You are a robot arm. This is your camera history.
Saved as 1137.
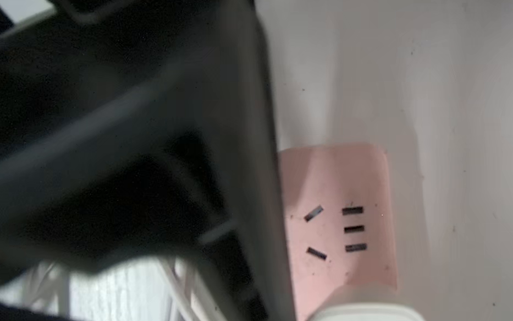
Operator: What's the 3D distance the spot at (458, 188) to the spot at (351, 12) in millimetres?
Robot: 83 mm.
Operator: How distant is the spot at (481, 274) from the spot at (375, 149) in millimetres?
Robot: 74 mm.
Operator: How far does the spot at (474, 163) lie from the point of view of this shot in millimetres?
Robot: 141 mm.
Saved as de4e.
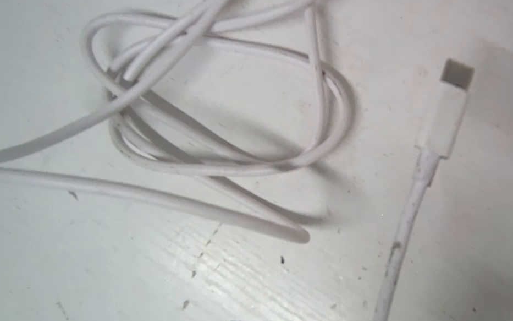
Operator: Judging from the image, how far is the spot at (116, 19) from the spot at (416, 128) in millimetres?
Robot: 136 mm.
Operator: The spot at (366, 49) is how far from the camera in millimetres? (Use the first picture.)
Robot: 152 mm.
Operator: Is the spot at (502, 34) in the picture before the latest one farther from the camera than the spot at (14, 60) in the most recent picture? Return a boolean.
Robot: False
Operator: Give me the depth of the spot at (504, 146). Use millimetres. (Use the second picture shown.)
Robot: 115 mm.
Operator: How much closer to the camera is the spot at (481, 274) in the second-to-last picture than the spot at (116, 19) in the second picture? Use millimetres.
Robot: 48 mm.
